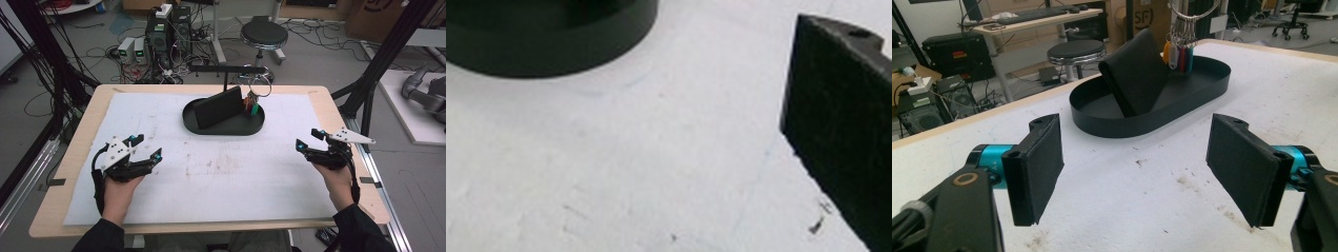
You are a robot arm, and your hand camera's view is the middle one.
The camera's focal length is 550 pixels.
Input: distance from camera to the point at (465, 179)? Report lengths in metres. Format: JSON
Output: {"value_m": 0.234}
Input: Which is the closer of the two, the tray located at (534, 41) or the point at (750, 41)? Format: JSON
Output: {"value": "tray located at (534, 41)"}
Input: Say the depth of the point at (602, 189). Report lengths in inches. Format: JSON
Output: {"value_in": 9.4}
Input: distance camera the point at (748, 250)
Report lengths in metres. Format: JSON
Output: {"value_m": 0.227}
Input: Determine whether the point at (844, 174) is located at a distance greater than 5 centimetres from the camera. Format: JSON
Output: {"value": true}
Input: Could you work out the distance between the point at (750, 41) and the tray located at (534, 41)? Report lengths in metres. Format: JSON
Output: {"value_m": 0.127}
